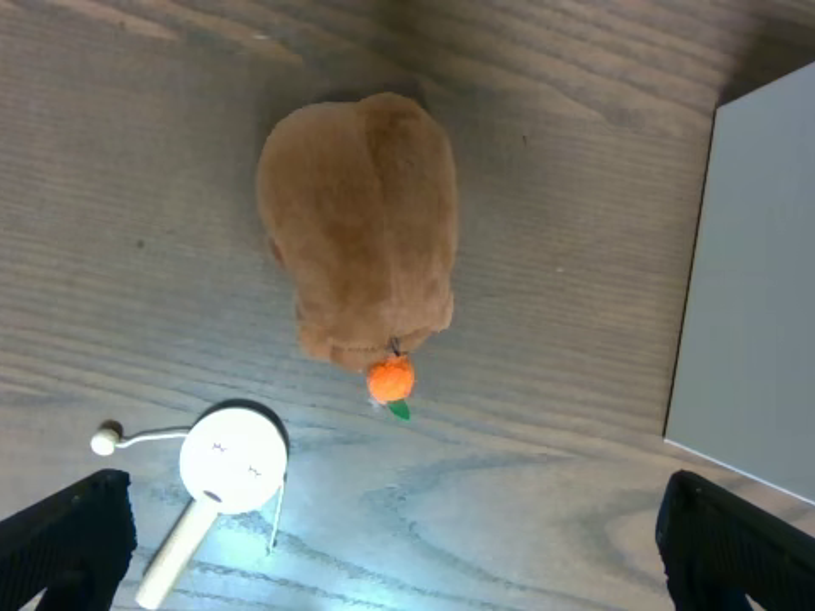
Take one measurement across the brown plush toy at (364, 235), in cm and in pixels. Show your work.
Real size: about 10.3 cm
Edge pixels: (342, 102), (385, 358)
Apparent size = sqrt((385 - 342)^2 + (358 - 102)^2) = 260 px
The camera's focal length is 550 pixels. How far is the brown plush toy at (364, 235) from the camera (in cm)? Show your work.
Distance from the camera = focal length * real size / apparent size = 550 * 10.3 / 260 = 21.8 cm
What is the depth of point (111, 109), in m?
0.27
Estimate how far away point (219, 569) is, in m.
0.28
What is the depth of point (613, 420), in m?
0.30
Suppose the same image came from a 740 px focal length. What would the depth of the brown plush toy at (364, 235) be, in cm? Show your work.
Distance from the camera = focal length * real size / apparent size = 740 * 10.3 / 260 = 29.3 cm
